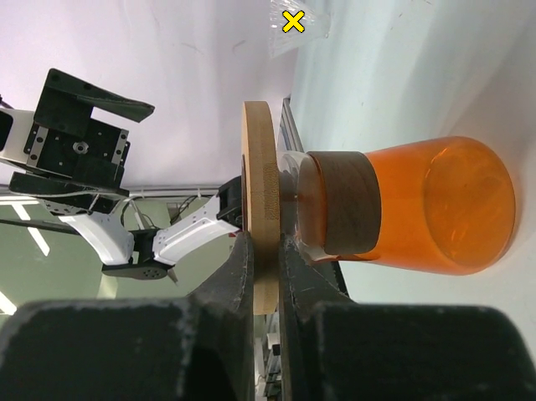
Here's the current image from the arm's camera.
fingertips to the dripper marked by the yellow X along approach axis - 42 cm
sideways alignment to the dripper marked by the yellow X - Right by 3 cm
